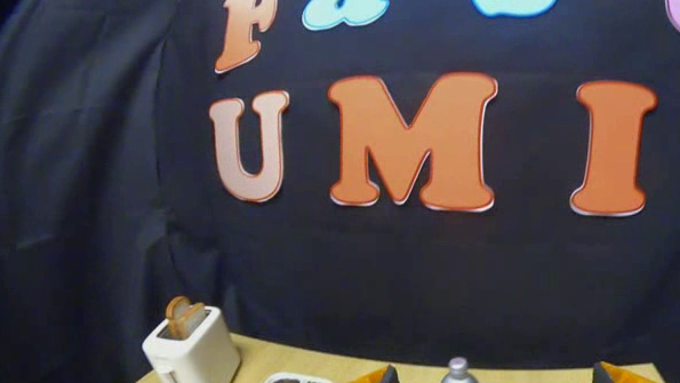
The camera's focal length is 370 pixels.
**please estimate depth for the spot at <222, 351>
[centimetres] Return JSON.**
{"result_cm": 69}

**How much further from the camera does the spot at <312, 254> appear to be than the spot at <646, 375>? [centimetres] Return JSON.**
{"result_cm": 43}

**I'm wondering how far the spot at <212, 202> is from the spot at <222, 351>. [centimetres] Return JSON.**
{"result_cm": 46}

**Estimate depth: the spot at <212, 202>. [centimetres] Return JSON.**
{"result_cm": 101}

